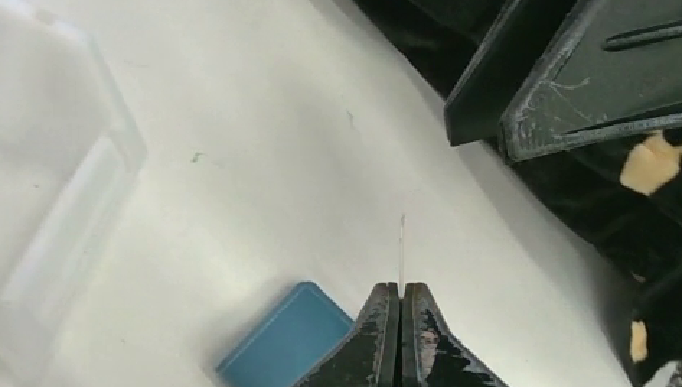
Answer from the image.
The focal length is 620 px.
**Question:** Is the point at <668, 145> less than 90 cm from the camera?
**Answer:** yes

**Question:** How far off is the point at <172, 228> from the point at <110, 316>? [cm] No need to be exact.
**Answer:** 6 cm

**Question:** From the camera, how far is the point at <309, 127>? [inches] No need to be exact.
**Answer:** 17 in

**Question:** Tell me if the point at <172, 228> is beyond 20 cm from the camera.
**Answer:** yes

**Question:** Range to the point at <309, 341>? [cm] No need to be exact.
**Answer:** 31 cm

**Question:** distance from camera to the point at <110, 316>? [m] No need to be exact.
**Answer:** 0.28 m

